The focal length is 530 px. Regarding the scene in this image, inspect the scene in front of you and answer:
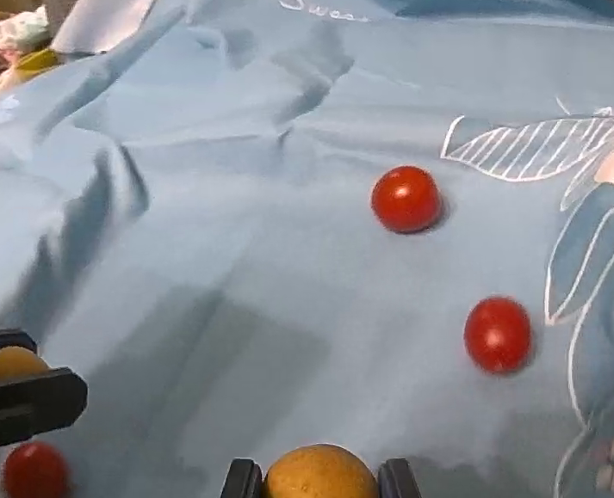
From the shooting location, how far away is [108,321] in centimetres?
24.4

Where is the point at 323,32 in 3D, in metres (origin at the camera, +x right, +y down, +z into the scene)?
(0.013, -0.190, 0.434)

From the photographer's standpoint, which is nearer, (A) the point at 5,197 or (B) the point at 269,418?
(B) the point at 269,418

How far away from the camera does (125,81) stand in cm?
45.6

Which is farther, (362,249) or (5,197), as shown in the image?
(5,197)

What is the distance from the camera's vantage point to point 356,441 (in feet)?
0.578

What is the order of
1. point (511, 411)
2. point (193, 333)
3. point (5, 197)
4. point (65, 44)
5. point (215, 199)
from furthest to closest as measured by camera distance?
point (65, 44), point (5, 197), point (215, 199), point (193, 333), point (511, 411)

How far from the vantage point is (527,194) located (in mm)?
241

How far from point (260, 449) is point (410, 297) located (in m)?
0.089

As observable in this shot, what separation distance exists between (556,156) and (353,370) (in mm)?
146

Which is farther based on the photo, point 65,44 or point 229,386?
point 65,44

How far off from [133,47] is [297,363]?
40.8cm

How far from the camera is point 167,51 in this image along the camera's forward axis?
476 mm

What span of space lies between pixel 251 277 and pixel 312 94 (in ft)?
0.460

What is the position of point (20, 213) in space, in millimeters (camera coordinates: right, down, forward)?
(-177, -28, 296)

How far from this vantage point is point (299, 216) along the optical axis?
270 millimetres

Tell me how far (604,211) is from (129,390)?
21.5 centimetres

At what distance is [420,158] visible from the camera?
26.1 centimetres

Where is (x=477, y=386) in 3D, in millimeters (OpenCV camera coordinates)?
(63, 49, 182)

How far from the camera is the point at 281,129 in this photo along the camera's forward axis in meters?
0.280

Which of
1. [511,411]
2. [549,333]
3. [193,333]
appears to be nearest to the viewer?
[511,411]

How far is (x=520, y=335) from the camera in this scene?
0.579 ft

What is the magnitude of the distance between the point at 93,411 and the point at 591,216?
228 mm
